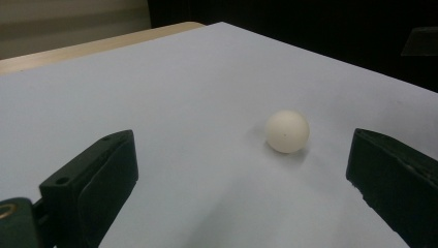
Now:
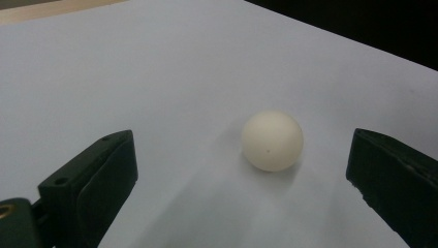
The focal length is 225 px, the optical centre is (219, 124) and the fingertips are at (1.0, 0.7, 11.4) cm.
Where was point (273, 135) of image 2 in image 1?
[288, 124]
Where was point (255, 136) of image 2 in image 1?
[276, 126]
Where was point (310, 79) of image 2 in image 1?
[315, 92]
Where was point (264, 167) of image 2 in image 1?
[282, 149]
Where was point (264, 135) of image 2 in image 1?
[282, 124]
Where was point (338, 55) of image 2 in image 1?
[337, 74]
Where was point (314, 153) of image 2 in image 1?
[319, 144]
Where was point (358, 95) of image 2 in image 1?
[355, 104]
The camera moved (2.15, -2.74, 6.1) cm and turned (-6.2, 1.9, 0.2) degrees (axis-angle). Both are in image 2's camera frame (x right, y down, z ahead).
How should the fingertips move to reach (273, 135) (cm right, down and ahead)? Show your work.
In image 1: (288, 124)
Lens distortion: small
Corrected for the turn = (288, 124) rotated by (6.2, -1.9, -0.2) degrees = (280, 99)
Shift in y = 99 - 135 = -36 px
Pixels from centre = 99 - 124 = -25 px
Depth = (focal length * move down - pixels from centre * move ahead) / shift = (225 * (-2.74) - (-25) * 6.1) / (-36) = (-616.5 - (-152.5)) / (-36) = -464 / (-36) = 12.9 cm
Right of the camera = (x - centre x) * depth / focal length = (273 - 219) * 12.9 / 225 = 3.1 cm
Down from the camera = (y - centre y) * depth / focal length = (135 - 124) * 12.9 / 225 = 0.6 cm
From the fingertips = (right, down, depth) - fingertips = (3.1, 0.6, 12.9) - (1.0, 0.7, 11.4) = (2.1, -0.1, 1.5) cm
Between the fingers? maybe
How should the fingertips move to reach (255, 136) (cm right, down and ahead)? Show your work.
In image 1: (276, 126)
Lens distortion: small
Corrected for the turn = (276, 126) rotated by (6.2, -1.9, -0.2) degrees = (268, 101)
Shift in y = 101 - 136 = -35 px
Pixels from centre = 101 - 124 = -23 px
Depth = (focal length * move down - pixels from centre * move ahead) / shift = (225 * (-2.74) - (-23) * 6.1) / (-35) = (-616.5 - (-140.3)) / (-35) = -476.2 / (-35) = 13.6 cm
Right of the camera = (x - centre x) * depth / focal length = (255 - 219) * 13.6 / 225 = 2.2 cm
Down from the camera = (y - centre y) * depth / focal length = (136 - 124) * 13.6 / 225 = 0.7 cm
From the fingertips = (right, down, depth) - fingertips = (2.2, 0.7, 13.6) - (1.0, 0.7, 11.4) = (1.2, 0.0, 2.2) cm
Between the fingers? no
